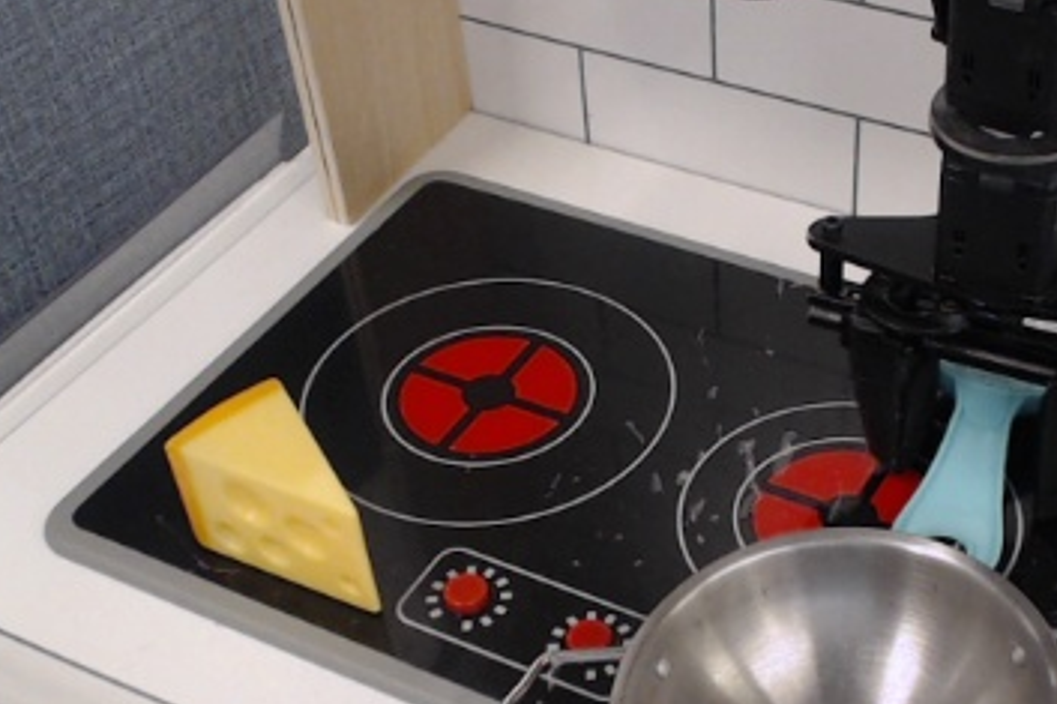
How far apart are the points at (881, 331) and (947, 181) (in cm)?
4.9
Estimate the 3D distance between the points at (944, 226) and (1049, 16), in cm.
6.3
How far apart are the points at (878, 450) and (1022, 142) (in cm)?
10.8
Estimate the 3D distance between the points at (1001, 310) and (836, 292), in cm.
5.2
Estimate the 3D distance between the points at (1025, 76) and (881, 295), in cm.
8.2
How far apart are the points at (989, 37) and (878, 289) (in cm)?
8.3
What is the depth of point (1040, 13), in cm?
38.8
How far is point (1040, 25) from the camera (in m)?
0.390
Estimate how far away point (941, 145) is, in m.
0.417
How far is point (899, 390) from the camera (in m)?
0.480
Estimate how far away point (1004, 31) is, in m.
0.396
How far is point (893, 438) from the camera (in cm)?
48.8
